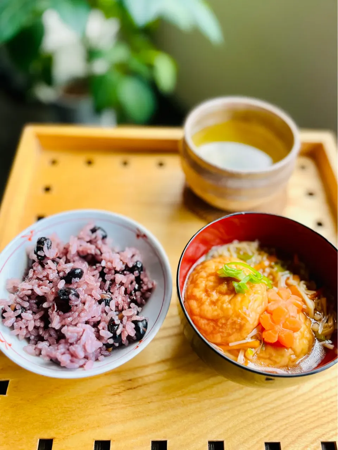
- true distance the carrot flower slice at 281,320 to the beige glazed cup at 240,180 (cm): 11.3
- proximity winner the chopped scallion garnish vs the beige glazed cup: chopped scallion garnish
- the point at 63,170 → the chopped scallion garnish at 243,276 length (cm): 20.9
